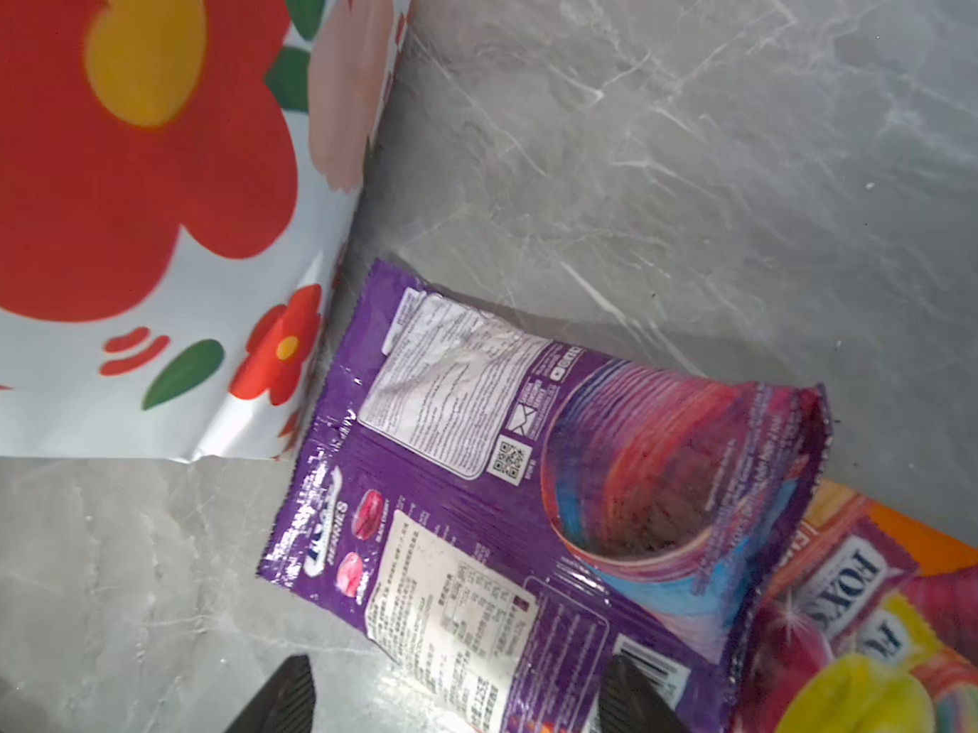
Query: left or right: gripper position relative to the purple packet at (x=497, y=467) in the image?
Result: Left.
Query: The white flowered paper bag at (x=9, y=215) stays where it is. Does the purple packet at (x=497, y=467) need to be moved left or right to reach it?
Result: Left.
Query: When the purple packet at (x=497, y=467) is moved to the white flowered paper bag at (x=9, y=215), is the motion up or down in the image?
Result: Up.
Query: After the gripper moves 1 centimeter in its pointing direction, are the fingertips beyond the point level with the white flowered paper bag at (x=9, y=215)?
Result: No.
